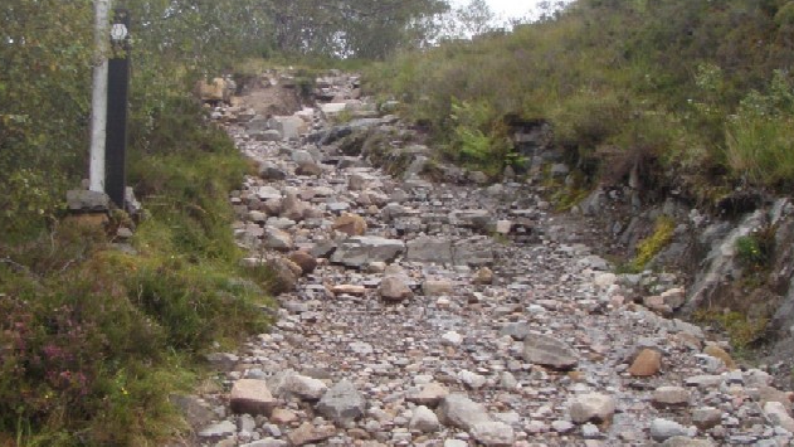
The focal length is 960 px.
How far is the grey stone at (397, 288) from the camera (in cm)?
878.9
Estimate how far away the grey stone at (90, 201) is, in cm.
809.4
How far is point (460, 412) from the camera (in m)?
6.121
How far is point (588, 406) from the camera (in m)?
6.215
